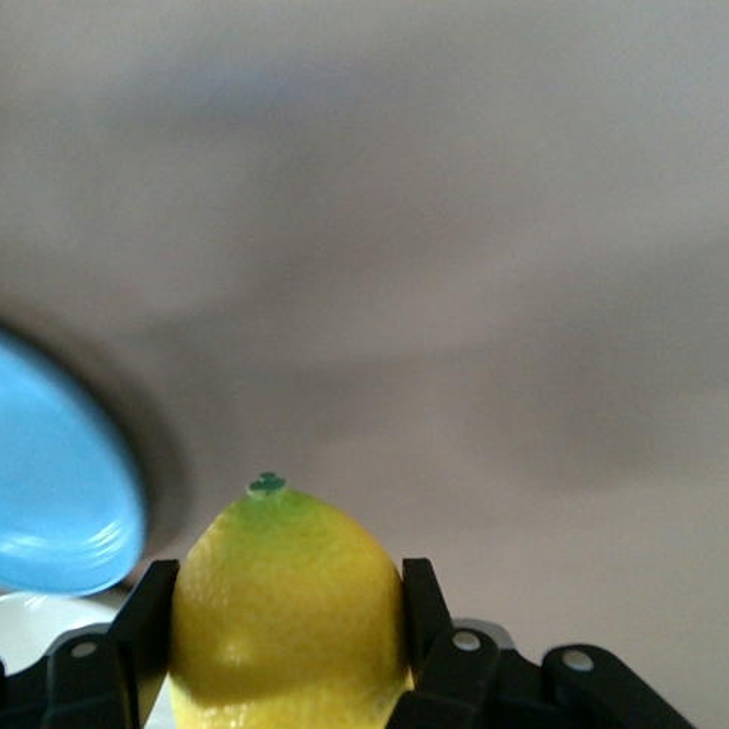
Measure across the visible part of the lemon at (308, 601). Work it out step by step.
Physical size ≈ 5.2 cm
Opposite edges: (173, 601), (401, 601)
Apparent size = 401 - 173 = 228 px
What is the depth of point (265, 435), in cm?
27.2
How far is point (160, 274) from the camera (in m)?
0.236
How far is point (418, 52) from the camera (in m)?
0.172
